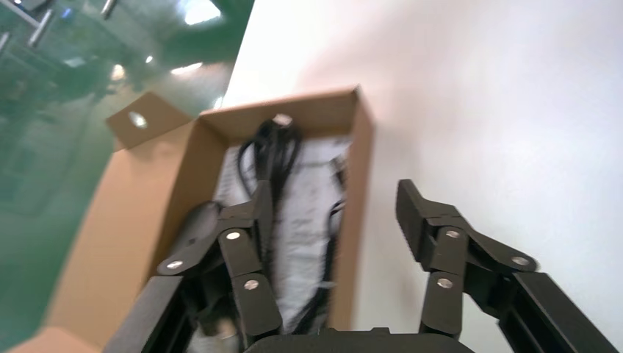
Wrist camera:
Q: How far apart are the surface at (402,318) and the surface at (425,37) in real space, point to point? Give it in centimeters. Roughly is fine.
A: 25
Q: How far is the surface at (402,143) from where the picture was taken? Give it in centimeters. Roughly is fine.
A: 27
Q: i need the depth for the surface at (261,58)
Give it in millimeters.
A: 401
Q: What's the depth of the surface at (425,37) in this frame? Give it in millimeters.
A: 298
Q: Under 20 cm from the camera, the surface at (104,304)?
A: no
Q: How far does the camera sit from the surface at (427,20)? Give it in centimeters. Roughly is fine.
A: 30
